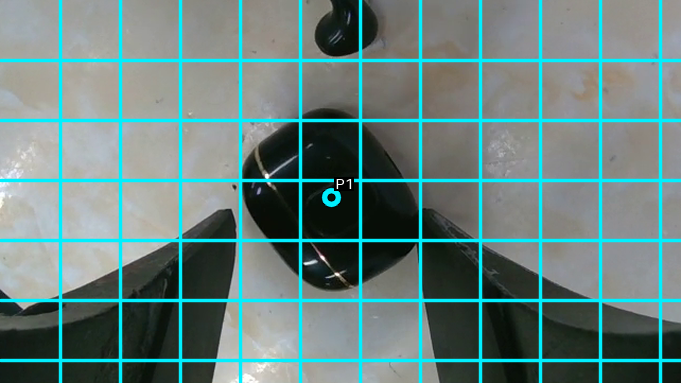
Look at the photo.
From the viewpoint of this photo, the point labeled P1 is 13 cm away.
